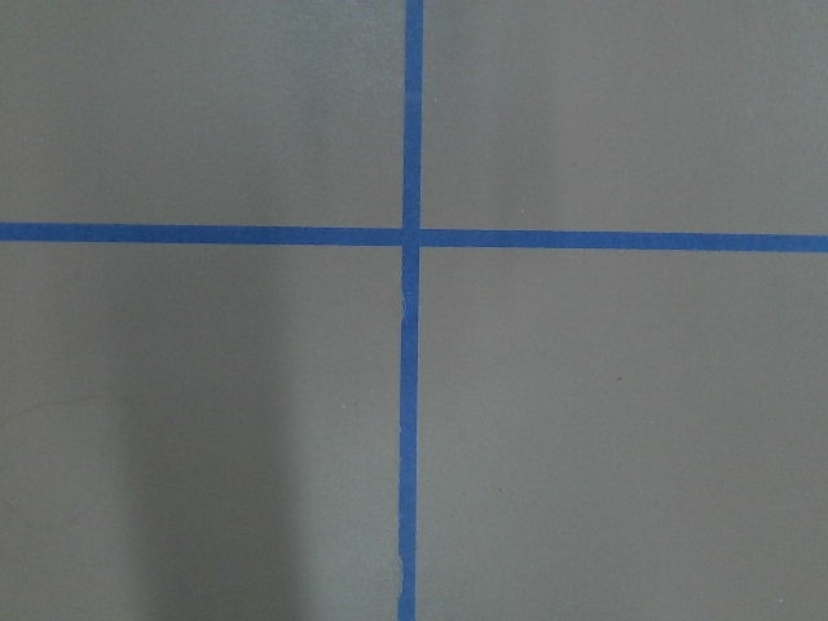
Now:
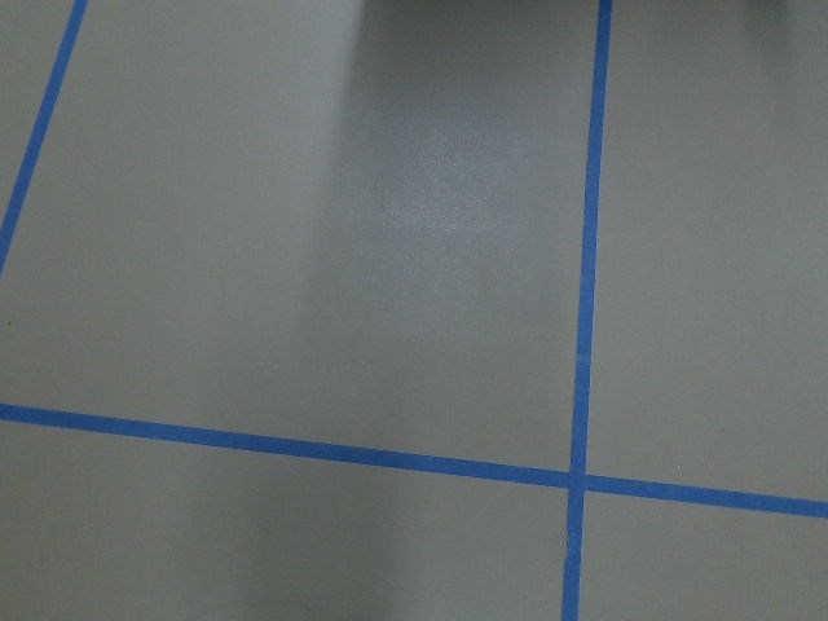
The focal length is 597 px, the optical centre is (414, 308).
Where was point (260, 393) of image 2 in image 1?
[30, 173]
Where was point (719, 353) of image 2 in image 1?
[571, 78]
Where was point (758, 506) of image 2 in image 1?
[609, 245]
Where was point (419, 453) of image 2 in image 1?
[230, 223]
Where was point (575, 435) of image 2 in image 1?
[407, 187]
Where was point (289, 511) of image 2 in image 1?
[88, 301]
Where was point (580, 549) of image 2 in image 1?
[417, 308]
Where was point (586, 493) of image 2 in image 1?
[421, 249]
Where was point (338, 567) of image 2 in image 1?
[153, 353]
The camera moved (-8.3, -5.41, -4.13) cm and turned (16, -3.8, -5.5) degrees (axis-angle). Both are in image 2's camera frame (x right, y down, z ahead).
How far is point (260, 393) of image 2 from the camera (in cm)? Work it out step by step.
Match in image 1: (30, 173)
Lens distortion: small
Corrected for the turn = (30, 173) rotated by (-16, 3.8, 5.5) degrees = (100, 312)
Shift in x = 100 - 260 = -160 px
Pixels from centre = 100 - 414 = -314 px
Depth = (focal length * move right - pixels from centre * move ahead) / shift = (597 * (-8.3) - (-314) * (-4.13)) / (-160) = (-4955.1 - 1296.82) / (-160) = -6251.92 / (-160) = 39.1 cm
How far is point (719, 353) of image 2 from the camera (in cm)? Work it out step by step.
Match in image 1: (571, 78)
Lens distortion: small
Corrected for the turn = (571, 78) rotated by (-16, 3.8, 5.5) degrees = (616, 269)
Shift in x = 616 - 719 = -103 px
Pixels from centre = 616 - 414 = 202 px
Depth = (focal length * move right - pixels from centre * move ahead) / shift = (597 * (-8.3) - 202 * (-4.13)) / (-103) = (-4955.1 - (-834.26)) / (-103) = -4120.84 / (-103) = 40.0 cm
